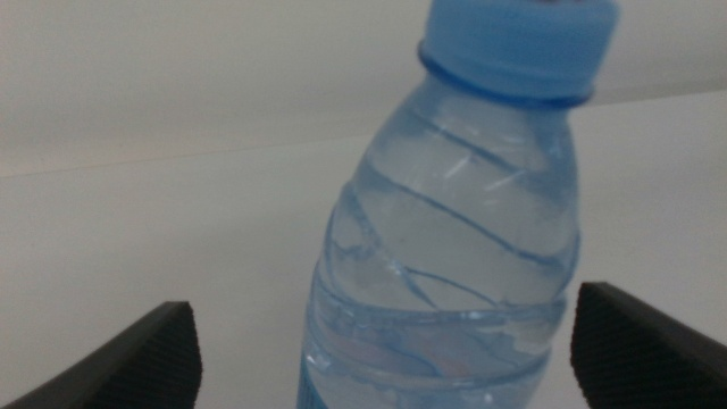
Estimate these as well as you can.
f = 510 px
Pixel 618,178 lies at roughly 357 millimeters from the camera.
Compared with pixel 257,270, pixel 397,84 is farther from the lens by 154 millimeters.
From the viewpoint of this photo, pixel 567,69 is 482 millimeters away.
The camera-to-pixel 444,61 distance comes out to 417 millimeters.
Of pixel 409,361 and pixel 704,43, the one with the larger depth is pixel 704,43.
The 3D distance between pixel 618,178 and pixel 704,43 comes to 318 millimeters.
